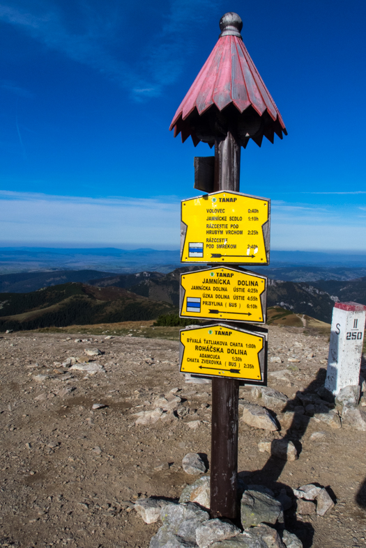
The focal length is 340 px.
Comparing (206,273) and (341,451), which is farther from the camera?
(341,451)

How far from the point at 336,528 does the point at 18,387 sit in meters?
7.23

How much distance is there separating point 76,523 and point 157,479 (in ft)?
4.17

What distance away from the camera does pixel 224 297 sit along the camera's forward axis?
3.84 metres

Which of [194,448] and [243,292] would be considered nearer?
[243,292]

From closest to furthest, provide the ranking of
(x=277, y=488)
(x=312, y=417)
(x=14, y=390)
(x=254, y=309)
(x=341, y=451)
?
1. (x=254, y=309)
2. (x=277, y=488)
3. (x=341, y=451)
4. (x=312, y=417)
5. (x=14, y=390)

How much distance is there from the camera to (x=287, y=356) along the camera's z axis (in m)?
11.4

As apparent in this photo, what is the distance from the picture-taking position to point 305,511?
4293 millimetres

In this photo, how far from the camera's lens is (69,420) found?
6656 mm

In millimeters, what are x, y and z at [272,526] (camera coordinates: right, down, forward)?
(979, 2776, 3695)

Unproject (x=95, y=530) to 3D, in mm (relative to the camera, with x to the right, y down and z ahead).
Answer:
(-1042, 3067, 4027)

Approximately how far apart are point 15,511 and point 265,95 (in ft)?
19.4

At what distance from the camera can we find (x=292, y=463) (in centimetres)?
538

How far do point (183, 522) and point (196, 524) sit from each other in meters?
0.16

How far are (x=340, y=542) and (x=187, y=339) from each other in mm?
2830

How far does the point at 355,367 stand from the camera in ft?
24.1

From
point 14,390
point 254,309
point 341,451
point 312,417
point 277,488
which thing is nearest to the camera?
point 254,309

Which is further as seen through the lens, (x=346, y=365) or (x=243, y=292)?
(x=346, y=365)

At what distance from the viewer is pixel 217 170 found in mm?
3840

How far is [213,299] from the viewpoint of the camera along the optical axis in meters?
3.89

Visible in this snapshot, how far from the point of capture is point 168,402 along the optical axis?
283 inches

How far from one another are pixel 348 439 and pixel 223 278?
14.5 ft

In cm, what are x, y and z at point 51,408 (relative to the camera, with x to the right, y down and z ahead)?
(-281, 287, 719)
